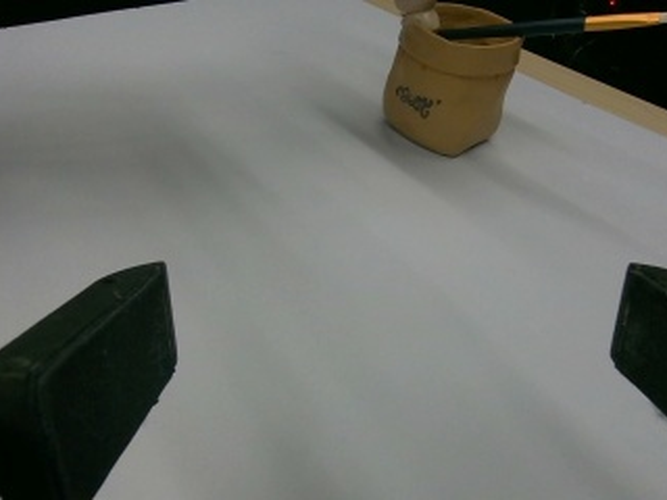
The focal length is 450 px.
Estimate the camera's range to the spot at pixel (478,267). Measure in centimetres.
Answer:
23.5 centimetres
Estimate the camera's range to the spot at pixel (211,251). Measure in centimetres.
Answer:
24.2 centimetres
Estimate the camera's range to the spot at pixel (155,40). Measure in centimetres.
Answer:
44.3 centimetres
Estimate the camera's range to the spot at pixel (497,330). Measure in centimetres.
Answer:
20.6 centimetres
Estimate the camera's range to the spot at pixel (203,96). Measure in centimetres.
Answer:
36.5 centimetres
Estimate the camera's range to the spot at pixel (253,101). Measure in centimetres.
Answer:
36.1 centimetres
